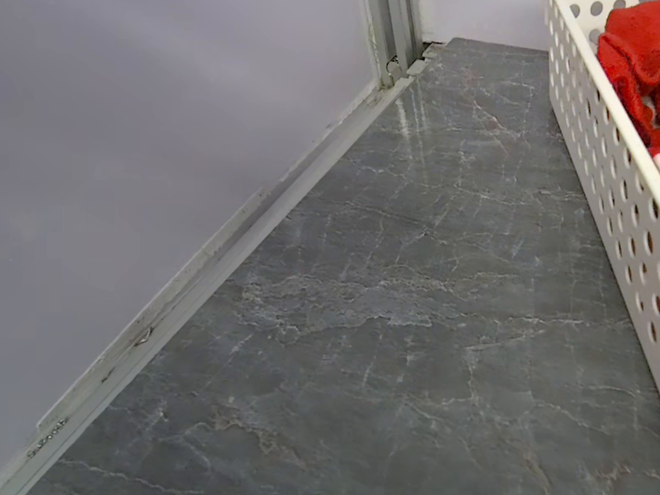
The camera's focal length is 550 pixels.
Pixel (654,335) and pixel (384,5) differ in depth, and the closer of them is pixel (654,335).
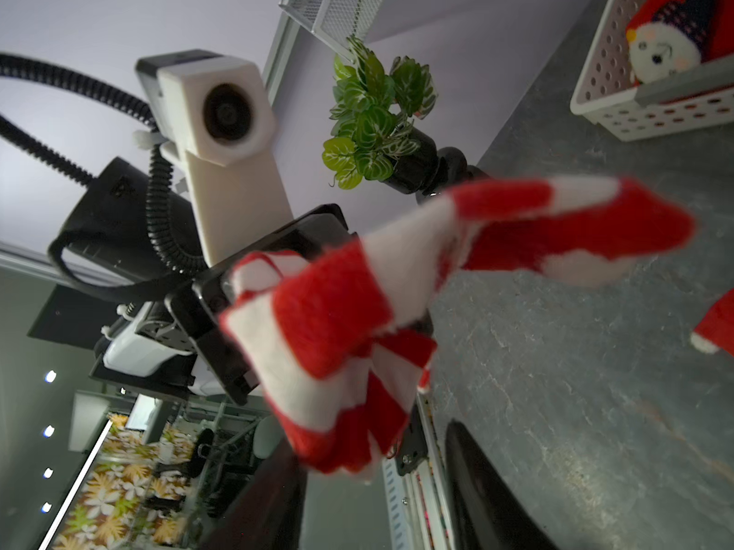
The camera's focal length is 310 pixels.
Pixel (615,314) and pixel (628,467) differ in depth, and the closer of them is pixel (628,467).
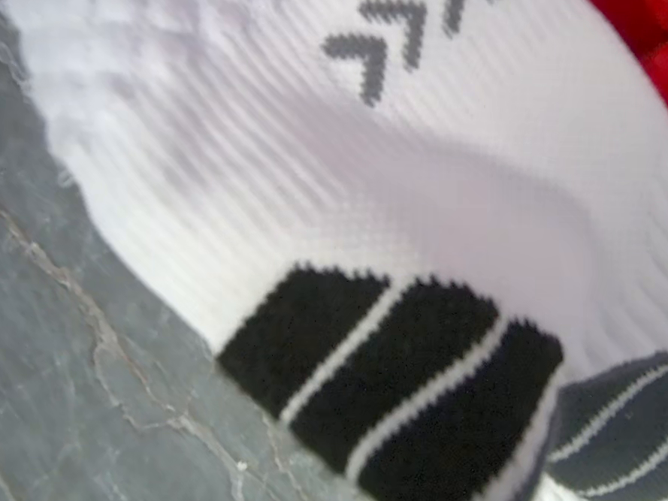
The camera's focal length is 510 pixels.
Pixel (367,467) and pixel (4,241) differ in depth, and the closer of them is pixel (367,467).
